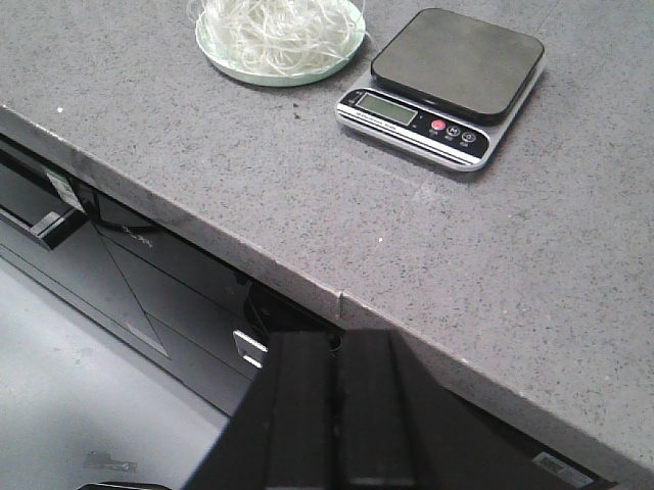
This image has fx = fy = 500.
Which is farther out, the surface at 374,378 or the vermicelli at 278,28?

the vermicelli at 278,28

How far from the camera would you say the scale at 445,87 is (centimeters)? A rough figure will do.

approximately 46 cm

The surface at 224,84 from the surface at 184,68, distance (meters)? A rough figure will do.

approximately 0.05 m

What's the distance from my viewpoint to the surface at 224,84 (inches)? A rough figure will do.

approximately 21 in

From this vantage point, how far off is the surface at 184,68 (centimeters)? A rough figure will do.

approximately 54 cm

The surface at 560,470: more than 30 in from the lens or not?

no

